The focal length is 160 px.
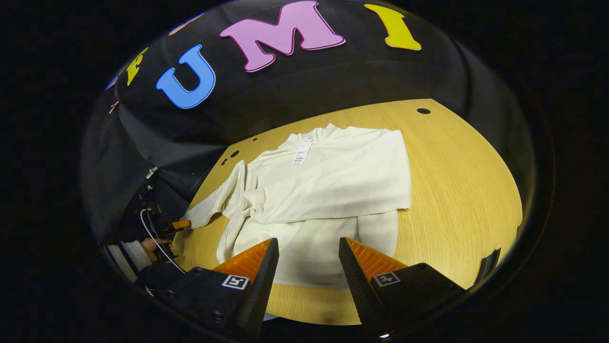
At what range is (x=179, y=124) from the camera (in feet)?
1.855

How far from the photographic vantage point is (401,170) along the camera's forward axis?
256 millimetres

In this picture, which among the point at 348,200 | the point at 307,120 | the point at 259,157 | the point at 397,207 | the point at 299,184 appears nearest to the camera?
the point at 397,207

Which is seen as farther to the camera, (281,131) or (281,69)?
(281,131)

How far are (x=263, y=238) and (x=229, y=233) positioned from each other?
91mm

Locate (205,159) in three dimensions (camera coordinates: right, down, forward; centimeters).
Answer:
(-63.3, -11.2, 82.2)

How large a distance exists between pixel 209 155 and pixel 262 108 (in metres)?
0.513

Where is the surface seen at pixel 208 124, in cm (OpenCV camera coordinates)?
(-48.4, -29.0, 61.5)

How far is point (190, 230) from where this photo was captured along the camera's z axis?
0.412 meters

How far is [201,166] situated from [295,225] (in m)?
0.866

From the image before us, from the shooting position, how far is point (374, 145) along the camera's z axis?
339 millimetres

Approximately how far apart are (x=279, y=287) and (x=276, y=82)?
67.6 cm

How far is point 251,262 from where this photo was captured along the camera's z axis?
0.309 ft

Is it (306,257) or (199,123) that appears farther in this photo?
(199,123)

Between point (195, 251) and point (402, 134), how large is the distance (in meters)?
0.741

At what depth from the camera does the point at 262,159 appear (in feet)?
1.718

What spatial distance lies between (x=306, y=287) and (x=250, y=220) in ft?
0.708

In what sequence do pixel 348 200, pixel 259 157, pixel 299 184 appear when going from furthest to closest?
pixel 259 157, pixel 299 184, pixel 348 200

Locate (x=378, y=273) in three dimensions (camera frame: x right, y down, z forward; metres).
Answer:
(0.049, 0.073, 0.073)

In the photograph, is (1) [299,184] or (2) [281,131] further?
(2) [281,131]

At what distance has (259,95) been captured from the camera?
0.517 metres

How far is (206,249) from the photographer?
1.060 ft

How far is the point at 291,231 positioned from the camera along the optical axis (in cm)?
27.4
